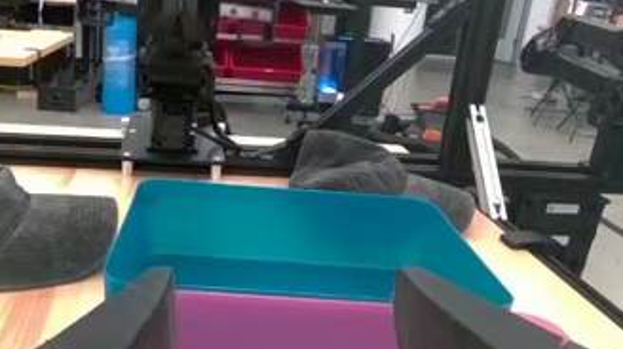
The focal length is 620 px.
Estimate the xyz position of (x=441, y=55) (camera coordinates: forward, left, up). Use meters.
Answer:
(0.829, -0.165, 0.154)

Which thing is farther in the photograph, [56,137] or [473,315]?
[56,137]

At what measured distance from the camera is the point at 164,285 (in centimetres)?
9.3

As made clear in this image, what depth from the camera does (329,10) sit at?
135.61 inches

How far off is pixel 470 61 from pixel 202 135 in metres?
0.349

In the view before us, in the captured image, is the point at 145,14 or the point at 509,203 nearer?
the point at 145,14

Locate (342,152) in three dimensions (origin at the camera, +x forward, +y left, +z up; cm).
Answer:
(75.9, -3.5, 2.6)

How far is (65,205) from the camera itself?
0.542 meters

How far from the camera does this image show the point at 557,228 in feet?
2.907

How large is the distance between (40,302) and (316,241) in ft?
0.774

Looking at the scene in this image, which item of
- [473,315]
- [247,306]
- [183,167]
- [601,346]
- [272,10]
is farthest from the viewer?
[183,167]

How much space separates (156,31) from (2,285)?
0.259 meters

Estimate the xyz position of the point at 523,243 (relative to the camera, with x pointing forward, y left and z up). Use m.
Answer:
(0.670, -0.217, -0.073)

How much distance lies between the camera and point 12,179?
0.494 m

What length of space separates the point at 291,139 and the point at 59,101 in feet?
6.610

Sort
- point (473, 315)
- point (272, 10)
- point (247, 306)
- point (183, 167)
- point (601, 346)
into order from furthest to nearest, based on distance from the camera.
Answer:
1. point (183, 167)
2. point (272, 10)
3. point (601, 346)
4. point (247, 306)
5. point (473, 315)

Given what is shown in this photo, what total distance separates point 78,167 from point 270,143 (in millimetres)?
264

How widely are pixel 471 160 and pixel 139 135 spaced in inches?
16.88

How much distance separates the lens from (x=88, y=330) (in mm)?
74

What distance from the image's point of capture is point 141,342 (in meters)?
0.076

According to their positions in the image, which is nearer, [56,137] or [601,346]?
[601,346]

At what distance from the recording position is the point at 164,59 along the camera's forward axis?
27.28 inches

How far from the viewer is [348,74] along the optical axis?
3554mm
